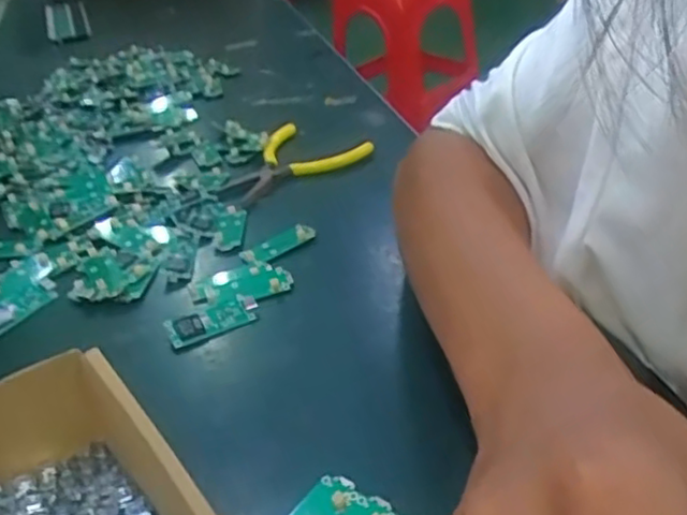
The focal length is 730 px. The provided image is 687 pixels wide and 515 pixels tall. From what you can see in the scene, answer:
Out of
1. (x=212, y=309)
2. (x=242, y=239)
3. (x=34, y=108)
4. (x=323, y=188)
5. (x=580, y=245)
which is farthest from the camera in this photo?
(x=34, y=108)

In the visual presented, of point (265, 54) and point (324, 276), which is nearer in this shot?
point (324, 276)

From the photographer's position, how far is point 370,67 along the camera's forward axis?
2357 millimetres

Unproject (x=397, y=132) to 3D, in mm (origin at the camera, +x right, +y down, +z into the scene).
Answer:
(45, -104, 605)

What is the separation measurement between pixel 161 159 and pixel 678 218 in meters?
0.438

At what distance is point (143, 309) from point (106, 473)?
0.124 meters

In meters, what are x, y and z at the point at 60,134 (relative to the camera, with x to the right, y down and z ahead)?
(-0.237, -0.103, 0.611)

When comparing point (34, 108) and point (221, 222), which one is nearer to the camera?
point (221, 222)

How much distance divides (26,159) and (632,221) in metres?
0.477

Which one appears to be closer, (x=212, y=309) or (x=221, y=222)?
(x=212, y=309)

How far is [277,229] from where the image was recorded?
488mm

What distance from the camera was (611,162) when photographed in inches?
11.43

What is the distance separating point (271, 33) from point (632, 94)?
0.665 m

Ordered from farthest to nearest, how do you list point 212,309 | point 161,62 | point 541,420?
point 161,62
point 212,309
point 541,420

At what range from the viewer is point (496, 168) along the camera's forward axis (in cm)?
35.4

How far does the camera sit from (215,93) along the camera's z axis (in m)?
0.718

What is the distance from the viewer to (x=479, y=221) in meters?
0.328

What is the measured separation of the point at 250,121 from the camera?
685mm

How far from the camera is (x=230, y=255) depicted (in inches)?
18.55

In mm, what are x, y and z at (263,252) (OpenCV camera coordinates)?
(-51, -3, 469)

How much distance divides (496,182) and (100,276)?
24.8 centimetres

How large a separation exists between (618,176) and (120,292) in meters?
0.289

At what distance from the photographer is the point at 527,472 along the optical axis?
170mm
